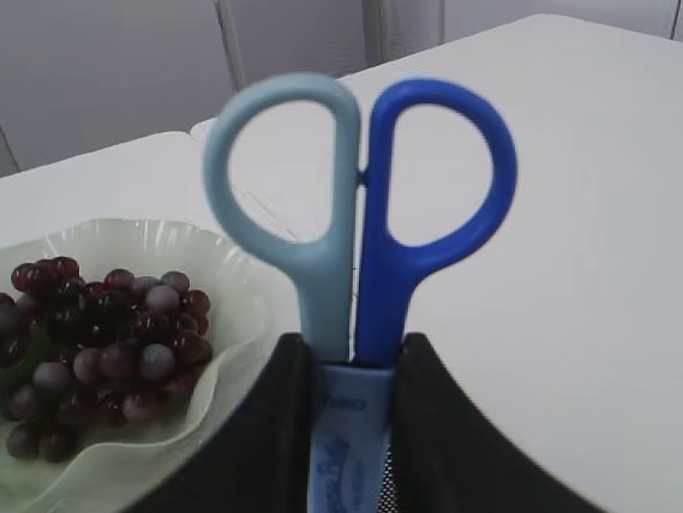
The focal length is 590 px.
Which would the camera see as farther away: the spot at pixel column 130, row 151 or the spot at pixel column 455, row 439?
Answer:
the spot at pixel column 130, row 151
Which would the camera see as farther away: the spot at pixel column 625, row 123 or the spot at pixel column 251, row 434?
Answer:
the spot at pixel column 625, row 123
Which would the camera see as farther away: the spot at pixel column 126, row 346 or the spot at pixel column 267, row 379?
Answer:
the spot at pixel column 126, row 346
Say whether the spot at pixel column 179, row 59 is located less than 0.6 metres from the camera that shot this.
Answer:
no
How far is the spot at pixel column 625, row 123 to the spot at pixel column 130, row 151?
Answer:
about 0.517 metres
